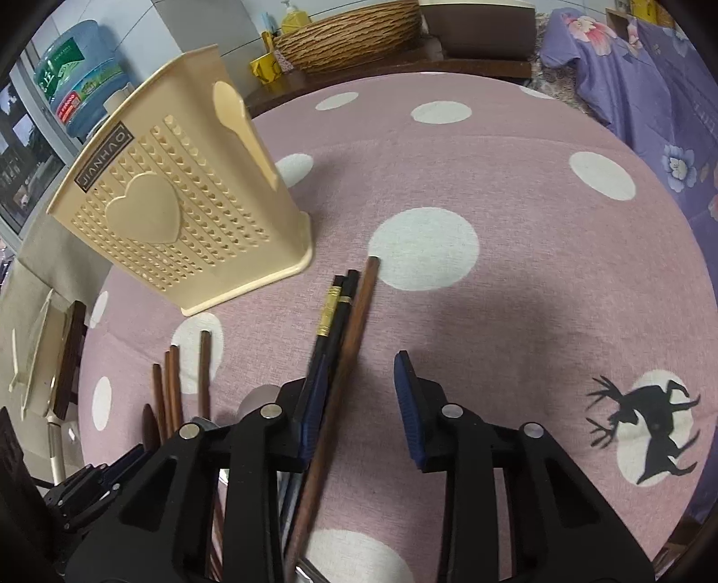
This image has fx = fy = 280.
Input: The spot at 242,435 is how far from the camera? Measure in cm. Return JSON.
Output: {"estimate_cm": 6.6}
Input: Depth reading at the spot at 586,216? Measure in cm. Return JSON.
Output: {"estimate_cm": 14.4}
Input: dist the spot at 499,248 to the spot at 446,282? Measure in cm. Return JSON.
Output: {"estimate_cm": 4.2}
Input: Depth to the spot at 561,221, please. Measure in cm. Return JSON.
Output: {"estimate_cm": 14.9}
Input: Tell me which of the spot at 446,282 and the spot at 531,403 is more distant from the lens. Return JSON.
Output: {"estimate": "spot at 446,282"}
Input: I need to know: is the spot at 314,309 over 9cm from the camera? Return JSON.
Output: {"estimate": true}
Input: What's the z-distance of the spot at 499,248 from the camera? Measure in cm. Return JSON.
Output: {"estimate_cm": 15.5}
